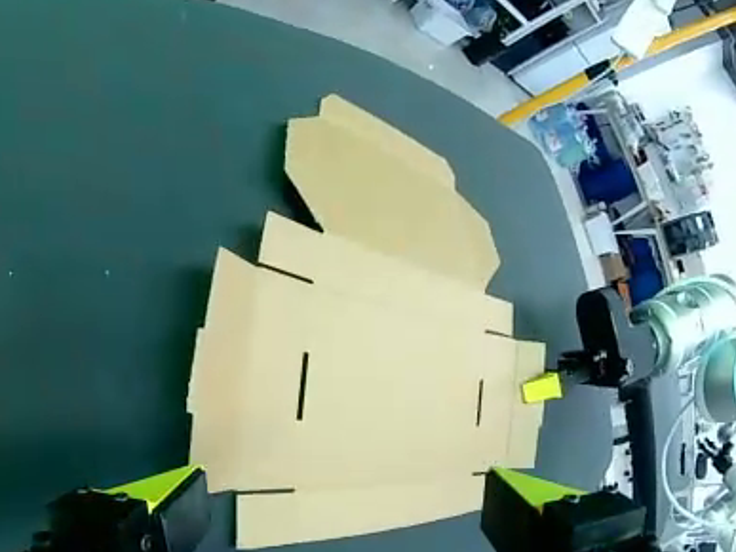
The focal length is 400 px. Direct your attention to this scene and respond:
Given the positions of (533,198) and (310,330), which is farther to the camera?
(533,198)

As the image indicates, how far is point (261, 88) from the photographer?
319 millimetres

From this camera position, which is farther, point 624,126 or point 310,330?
point 624,126

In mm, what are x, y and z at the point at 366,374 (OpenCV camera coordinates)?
(-1, 69, 278)

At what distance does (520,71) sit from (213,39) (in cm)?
391.2

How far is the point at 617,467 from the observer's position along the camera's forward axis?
1961 millimetres

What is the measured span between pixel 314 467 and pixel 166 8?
16.10 inches

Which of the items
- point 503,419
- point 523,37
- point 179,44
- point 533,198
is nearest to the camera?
point 179,44

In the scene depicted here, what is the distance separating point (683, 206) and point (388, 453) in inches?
188.34

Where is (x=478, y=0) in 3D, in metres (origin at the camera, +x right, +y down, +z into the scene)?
(0.883, -2.205, 2.552)

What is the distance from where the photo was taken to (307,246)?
10.91 inches

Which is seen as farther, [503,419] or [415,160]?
[415,160]

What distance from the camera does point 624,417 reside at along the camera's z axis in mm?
1151

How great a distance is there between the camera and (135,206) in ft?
0.72

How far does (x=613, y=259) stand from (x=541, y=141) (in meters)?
1.42

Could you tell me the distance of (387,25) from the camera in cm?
218.6

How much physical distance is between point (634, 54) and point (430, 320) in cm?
91.6

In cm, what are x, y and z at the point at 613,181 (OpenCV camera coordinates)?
(261.5, -108.6, 365.5)

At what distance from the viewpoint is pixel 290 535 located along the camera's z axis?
21.3 centimetres

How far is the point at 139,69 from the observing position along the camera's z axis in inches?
9.67

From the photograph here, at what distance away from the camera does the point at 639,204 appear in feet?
11.51

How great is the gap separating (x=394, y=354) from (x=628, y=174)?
4.43 m

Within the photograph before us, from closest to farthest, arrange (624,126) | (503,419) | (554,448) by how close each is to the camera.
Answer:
(503,419)
(554,448)
(624,126)
